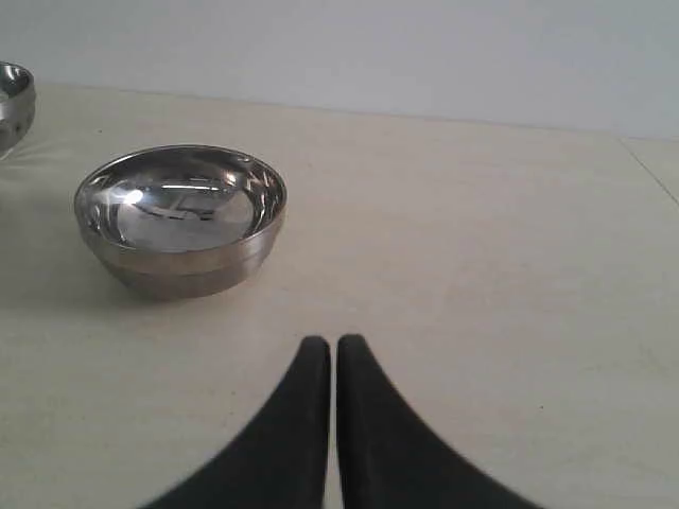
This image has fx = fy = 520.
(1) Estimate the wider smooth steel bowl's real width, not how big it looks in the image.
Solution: I'd estimate 12.6 cm.
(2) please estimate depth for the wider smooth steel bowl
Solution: 42.7 cm from the camera.
